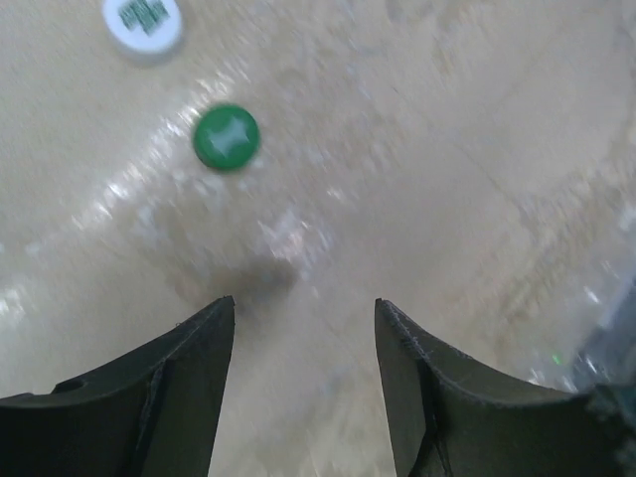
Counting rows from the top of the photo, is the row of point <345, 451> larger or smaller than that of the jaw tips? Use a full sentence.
The row number is larger for point <345, 451>.

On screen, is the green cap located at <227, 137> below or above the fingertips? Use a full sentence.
The green cap located at <227, 137> appears above the fingertips in the image.

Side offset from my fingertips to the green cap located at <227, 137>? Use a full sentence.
The side offset from the fingertips to the green cap located at <227, 137> works out to 3.4 centimeters to the left.

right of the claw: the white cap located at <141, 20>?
No.

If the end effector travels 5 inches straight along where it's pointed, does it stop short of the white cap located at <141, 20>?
No.

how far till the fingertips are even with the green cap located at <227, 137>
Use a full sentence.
In the gripper's forward direction, the gap from the tips to the green cap located at <227, 137> measures 6.6 centimeters.

